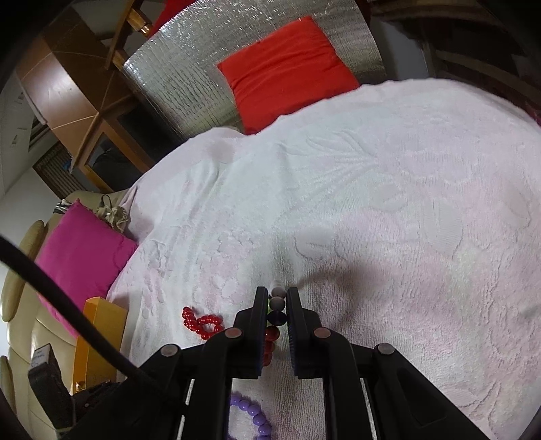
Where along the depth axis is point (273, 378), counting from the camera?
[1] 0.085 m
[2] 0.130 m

2

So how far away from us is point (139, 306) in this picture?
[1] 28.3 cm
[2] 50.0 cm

1

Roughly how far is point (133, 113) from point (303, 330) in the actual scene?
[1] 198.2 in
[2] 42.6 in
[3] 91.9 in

2

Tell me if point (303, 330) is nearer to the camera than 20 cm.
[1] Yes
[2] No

1

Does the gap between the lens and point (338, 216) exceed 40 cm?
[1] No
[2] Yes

1

